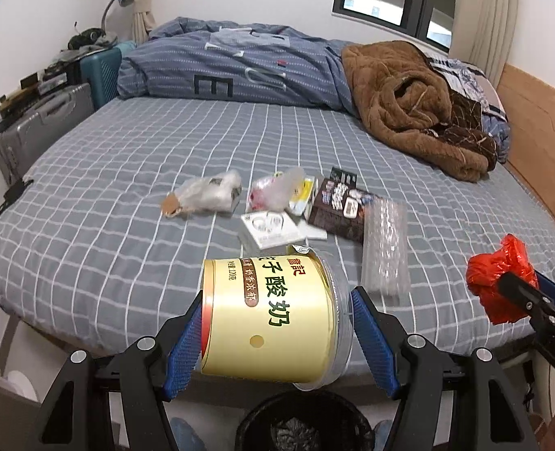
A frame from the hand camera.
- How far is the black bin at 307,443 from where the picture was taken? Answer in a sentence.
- The black bin at 307,443 sits 47.8 centimetres from the camera.
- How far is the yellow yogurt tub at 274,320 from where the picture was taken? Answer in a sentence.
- The yellow yogurt tub at 274,320 sits 10.1 centimetres from the camera.
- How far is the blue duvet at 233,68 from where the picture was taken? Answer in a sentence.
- The blue duvet at 233,68 sits 78.7 centimetres from the camera.
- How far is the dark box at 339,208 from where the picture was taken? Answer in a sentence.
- The dark box at 339,208 sits 38.0 centimetres from the camera.
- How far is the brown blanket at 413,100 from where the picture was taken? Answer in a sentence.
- The brown blanket at 413,100 sits 71.6 centimetres from the camera.
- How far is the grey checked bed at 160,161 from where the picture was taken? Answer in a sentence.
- The grey checked bed at 160,161 sits 49.8 centimetres from the camera.
